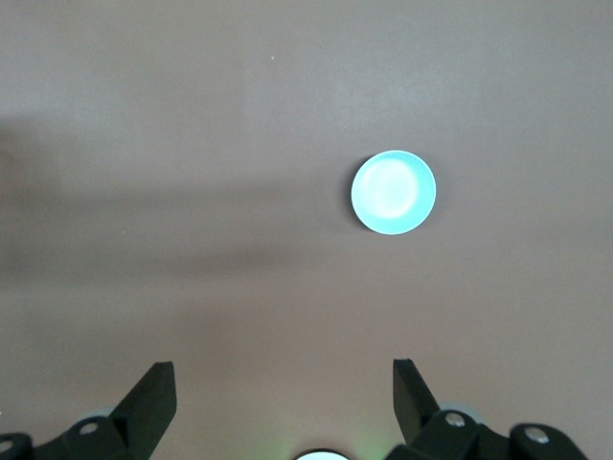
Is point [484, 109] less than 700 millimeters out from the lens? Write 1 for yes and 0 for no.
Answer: 1
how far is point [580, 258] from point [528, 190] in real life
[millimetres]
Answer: 148 millimeters
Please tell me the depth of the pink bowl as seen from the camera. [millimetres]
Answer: I'd need a view that shows the pink bowl, and this one doesn't.
